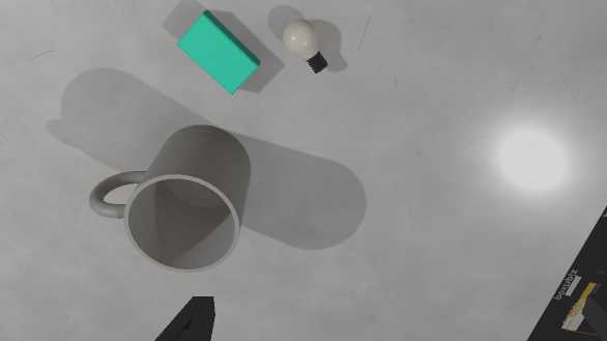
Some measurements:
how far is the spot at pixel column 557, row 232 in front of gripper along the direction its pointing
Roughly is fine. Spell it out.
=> eleven inches
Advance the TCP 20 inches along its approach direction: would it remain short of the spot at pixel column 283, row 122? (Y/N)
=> N
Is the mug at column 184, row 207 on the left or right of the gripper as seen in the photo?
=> left
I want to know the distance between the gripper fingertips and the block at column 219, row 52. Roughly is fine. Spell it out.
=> eleven inches
